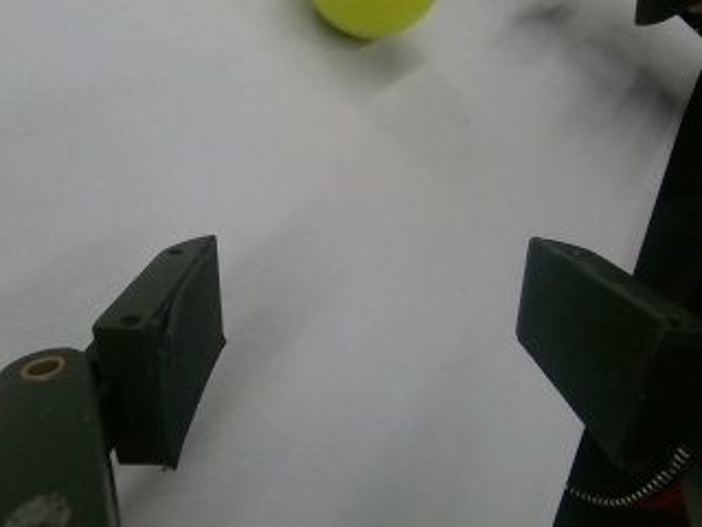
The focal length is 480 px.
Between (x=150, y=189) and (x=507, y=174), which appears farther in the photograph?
(x=507, y=174)

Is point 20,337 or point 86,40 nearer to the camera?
point 20,337

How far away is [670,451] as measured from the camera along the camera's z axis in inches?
2.97

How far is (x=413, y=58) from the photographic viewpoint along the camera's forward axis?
250 mm

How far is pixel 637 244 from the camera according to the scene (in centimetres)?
25.9

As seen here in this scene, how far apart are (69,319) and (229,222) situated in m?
0.057

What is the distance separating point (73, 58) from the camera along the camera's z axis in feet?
0.527

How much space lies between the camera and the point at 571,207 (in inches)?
9.83

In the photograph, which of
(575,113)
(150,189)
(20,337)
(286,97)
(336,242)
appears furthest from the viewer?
(575,113)

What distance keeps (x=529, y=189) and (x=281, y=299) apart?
14.9 cm

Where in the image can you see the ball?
[374,12]

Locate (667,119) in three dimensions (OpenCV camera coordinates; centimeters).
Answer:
(22.3, -10.1, 34.7)

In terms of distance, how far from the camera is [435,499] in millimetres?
148

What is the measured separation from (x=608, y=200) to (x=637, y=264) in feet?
0.125

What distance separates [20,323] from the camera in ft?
0.389

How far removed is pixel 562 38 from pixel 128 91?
0.982 feet

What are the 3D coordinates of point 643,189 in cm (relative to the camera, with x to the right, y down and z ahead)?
(17.1, -4.3, 28.9)

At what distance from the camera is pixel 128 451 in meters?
0.070
